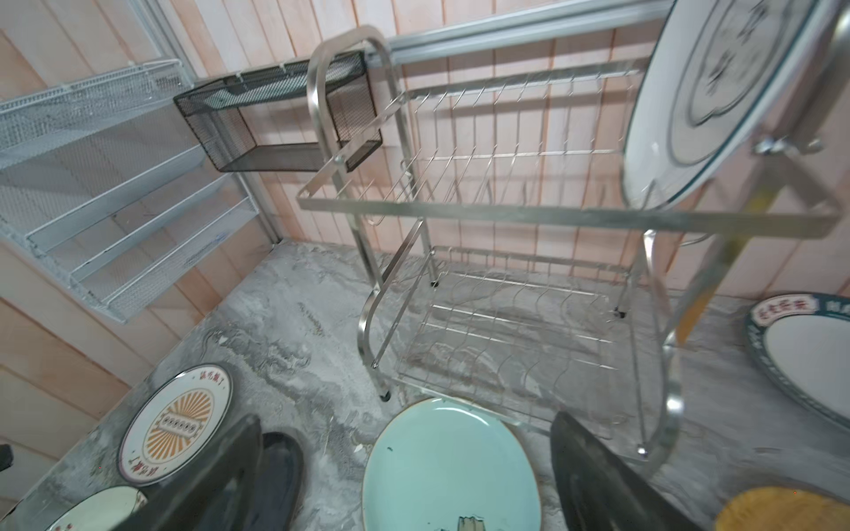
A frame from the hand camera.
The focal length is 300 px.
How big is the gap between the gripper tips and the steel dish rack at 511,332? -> About 44.0 centimeters
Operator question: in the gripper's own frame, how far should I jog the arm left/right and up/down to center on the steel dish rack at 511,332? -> Right: 17.0 centimeters / down: 23.2 centimeters
